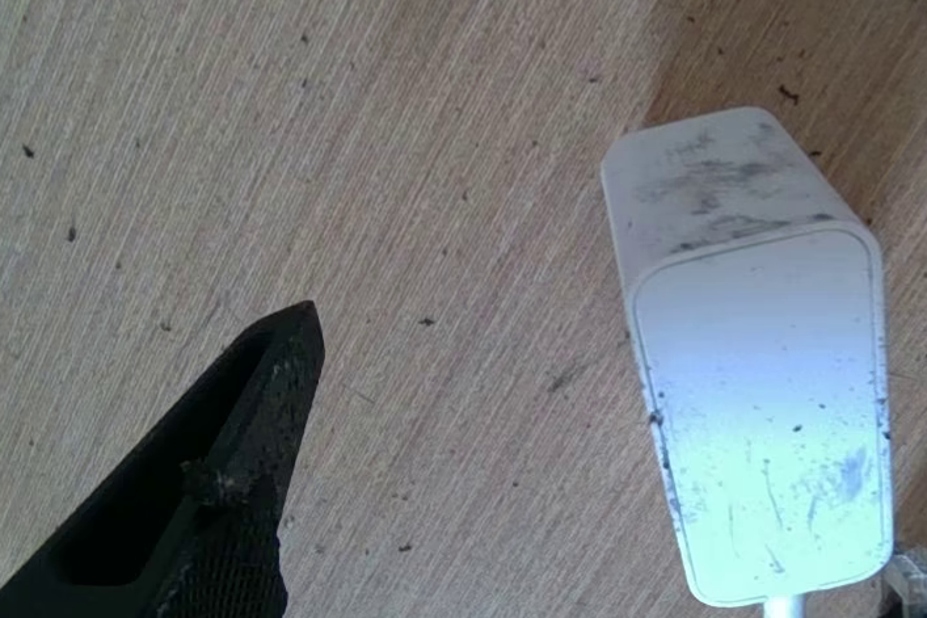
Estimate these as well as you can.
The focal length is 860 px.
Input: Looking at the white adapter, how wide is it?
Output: About 2.7 cm.
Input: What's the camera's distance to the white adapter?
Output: About 9.8 cm.
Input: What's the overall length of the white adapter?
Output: About 6.7 cm.
